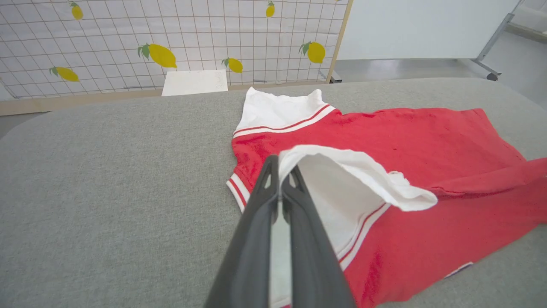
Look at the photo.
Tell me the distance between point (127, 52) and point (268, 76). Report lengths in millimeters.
About 529mm, straight-line.

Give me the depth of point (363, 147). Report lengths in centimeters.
Depth: 28.3cm.

